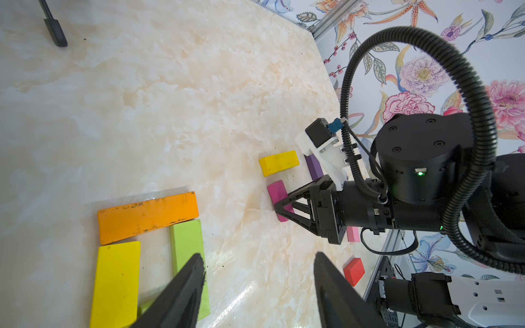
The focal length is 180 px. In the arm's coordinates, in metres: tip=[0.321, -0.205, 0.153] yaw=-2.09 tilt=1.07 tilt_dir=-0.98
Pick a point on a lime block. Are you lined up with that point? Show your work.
Lime block: at (187, 244)
Spot straight below the gripper: (178, 257)
Error right in the image ≈ 0.006 m
Error up in the image ≈ 0.012 m
Image right, in the arm's axes = (cos(yaw), sin(yaw)) = (cos(-2.09), sin(-2.09)) = (-0.496, -0.868)
Image up, in the arm's axes = (-sin(yaw), cos(yaw)) = (0.868, -0.496)
Move = error right × image right + error up × image up = 0.006 × (-0.496, -0.868) + 0.012 × (0.868, -0.496) = (0.007, -0.011) m
Target = tip + move = (0.321, -0.205) + (0.007, -0.011) = (0.328, -0.216) m
Distance to move = √(0.007² + (-0.011)²) = 0.013 m
Lined up (within 0.02 m)? 0.013 < 0.02, so yes
